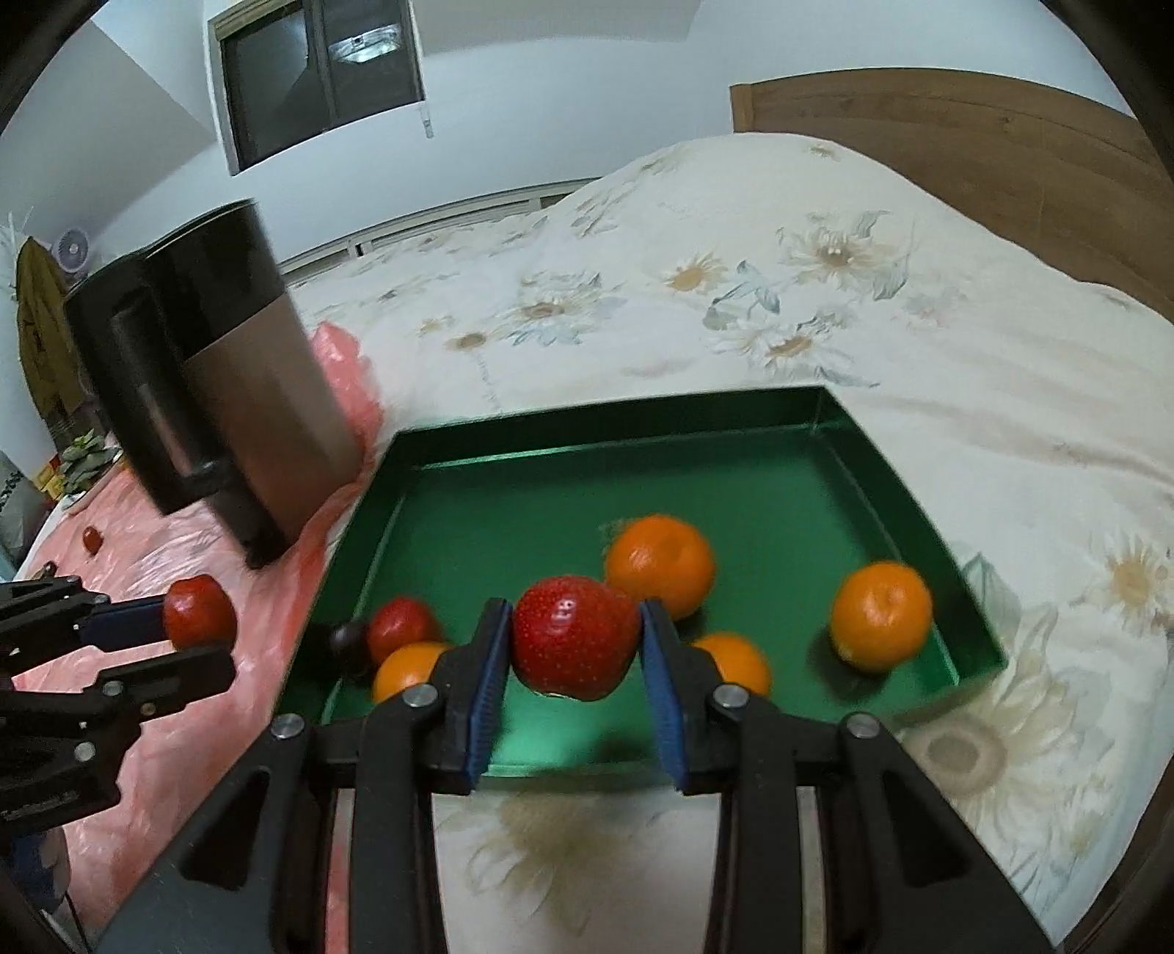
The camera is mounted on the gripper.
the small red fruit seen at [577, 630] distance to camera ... 10.1 centimetres
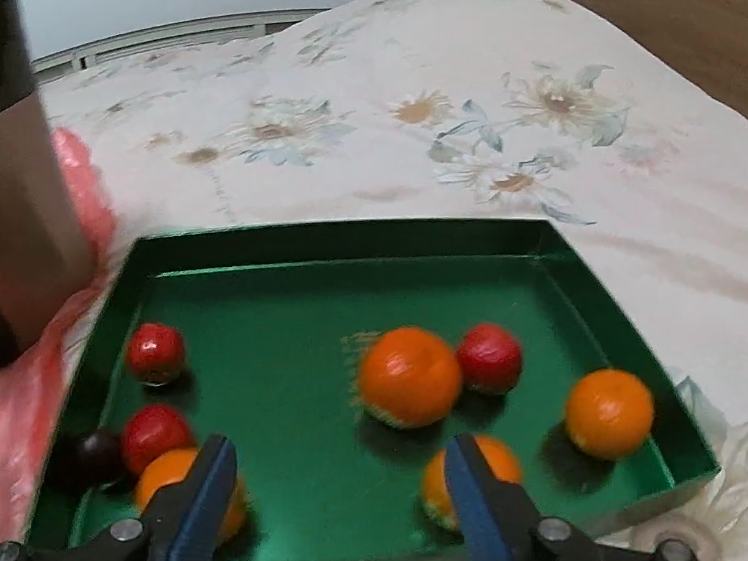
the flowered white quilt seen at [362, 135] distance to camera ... 47.9 centimetres
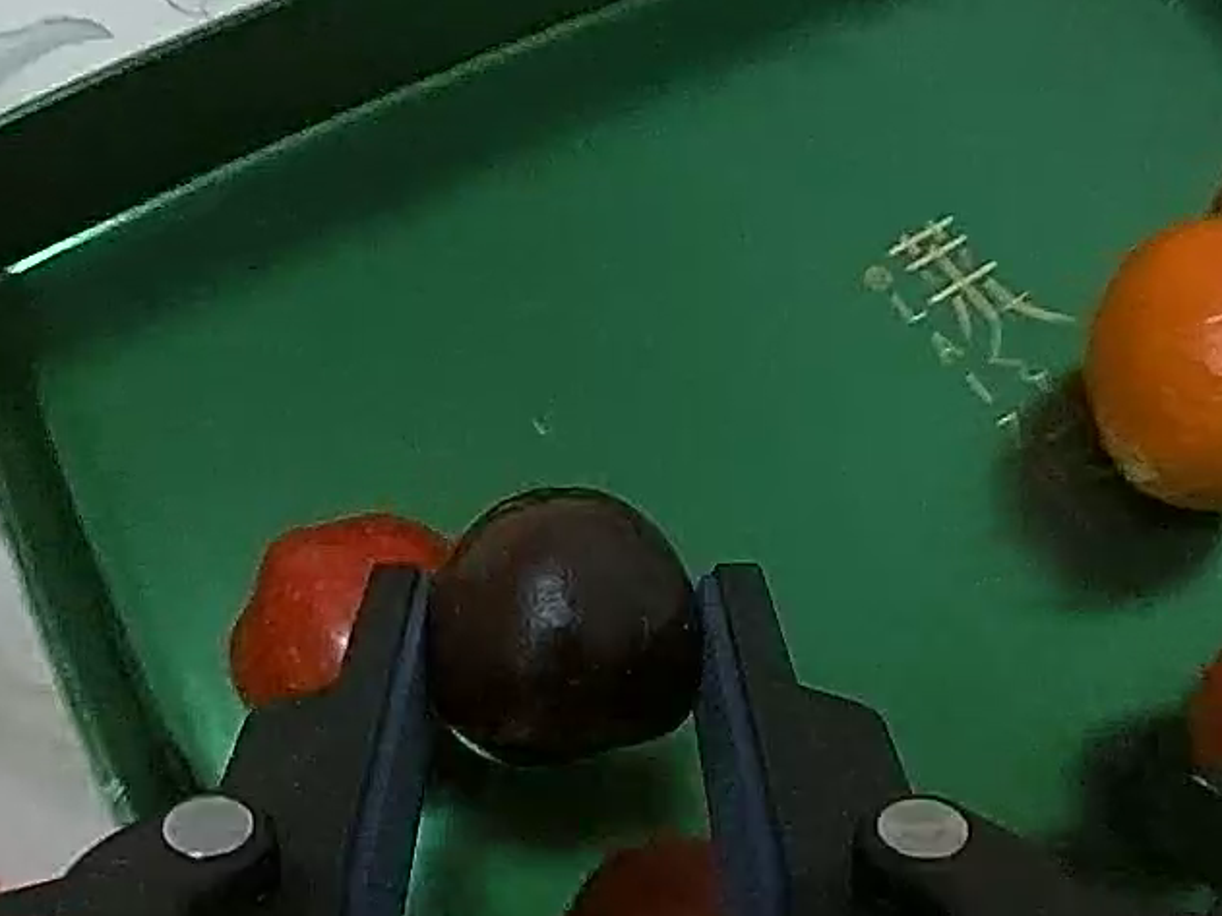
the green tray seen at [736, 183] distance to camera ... 20.6 centimetres
